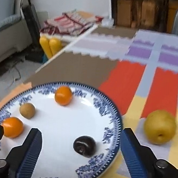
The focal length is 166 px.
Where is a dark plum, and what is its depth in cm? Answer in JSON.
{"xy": [84, 145], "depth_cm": 20.2}
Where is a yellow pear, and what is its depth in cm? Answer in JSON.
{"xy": [160, 127], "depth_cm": 19.3}
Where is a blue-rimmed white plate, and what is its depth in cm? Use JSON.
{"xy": [62, 170], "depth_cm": 19.4}
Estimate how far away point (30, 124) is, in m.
0.267
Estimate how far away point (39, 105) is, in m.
0.301
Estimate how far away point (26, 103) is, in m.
0.275
